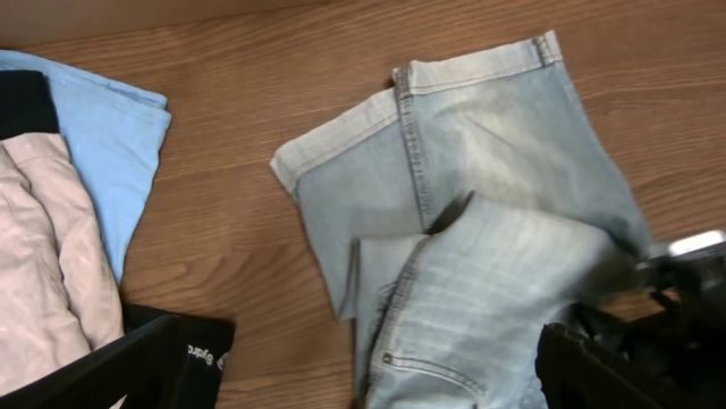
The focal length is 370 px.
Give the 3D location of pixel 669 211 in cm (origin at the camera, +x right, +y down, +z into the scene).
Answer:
(33.5, 0.7, 40.0)

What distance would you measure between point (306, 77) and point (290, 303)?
0.238 m

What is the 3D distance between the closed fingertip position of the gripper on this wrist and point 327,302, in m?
0.289

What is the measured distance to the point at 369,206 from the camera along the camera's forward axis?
1.265ft

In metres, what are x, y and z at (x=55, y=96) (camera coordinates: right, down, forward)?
(-0.318, -0.112, 0.375)

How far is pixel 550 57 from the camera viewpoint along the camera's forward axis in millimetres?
410

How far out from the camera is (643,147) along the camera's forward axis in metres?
0.406

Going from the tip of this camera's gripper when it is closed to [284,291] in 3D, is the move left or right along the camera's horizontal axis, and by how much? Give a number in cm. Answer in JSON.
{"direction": "left", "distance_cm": 8.0}

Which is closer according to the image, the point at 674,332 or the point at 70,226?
the point at 674,332

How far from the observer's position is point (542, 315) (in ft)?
1.204

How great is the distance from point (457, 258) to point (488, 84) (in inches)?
7.69

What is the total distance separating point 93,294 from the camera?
13.24 inches

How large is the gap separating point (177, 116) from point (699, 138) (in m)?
0.573

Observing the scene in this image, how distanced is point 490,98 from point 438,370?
28.9 cm

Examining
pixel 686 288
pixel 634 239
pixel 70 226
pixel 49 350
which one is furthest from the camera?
pixel 634 239

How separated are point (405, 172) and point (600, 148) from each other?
21.9cm

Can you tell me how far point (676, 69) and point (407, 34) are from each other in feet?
1.019

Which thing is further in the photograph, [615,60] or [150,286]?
[615,60]

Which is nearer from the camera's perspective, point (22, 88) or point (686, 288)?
point (686, 288)

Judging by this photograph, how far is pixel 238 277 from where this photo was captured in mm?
372

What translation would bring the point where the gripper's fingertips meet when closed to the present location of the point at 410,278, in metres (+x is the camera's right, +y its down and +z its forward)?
(0.045, 0.038, 0.265)

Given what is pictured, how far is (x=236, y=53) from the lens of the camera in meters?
0.395

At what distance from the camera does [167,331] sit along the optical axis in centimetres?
8.7

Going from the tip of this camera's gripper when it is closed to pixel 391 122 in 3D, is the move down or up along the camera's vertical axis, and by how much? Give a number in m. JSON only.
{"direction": "up", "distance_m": 0.123}

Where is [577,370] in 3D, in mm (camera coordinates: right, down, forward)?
(46, 36, 79)

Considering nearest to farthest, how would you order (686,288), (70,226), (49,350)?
(686,288) < (49,350) < (70,226)

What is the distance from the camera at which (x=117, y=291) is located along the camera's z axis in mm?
349
